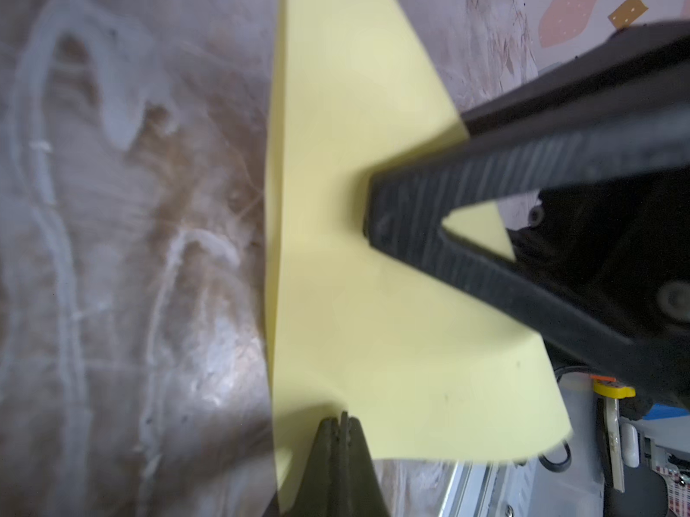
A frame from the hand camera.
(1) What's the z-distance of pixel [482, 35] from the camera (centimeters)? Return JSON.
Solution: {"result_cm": 23}
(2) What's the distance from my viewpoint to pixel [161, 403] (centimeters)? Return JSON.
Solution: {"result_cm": 7}
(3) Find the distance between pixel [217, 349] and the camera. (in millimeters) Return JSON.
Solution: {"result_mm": 75}
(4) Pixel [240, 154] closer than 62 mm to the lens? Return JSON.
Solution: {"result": false}
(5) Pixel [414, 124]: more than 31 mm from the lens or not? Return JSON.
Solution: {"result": true}
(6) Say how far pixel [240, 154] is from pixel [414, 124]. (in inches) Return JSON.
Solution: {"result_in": 2}
